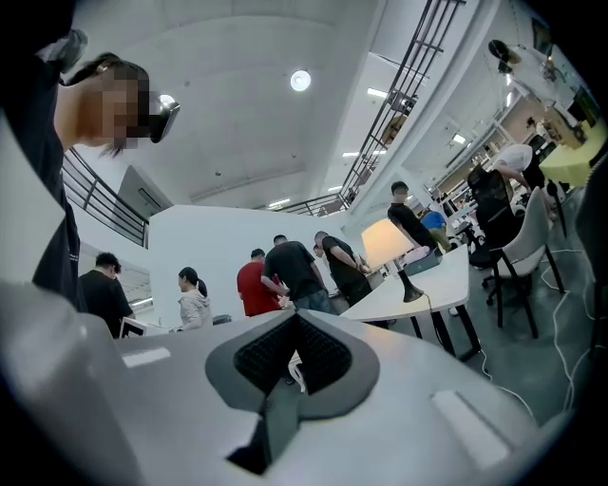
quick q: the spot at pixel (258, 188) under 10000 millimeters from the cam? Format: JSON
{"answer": true}
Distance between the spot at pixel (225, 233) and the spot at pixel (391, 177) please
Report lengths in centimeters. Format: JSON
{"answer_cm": 400.7}
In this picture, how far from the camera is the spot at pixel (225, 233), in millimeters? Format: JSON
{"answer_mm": 2481}
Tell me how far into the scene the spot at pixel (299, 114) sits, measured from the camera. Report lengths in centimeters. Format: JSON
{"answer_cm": 358.5}
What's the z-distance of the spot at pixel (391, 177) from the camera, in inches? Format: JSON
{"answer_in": 123.0}
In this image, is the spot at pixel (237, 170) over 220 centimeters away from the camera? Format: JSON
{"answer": true}
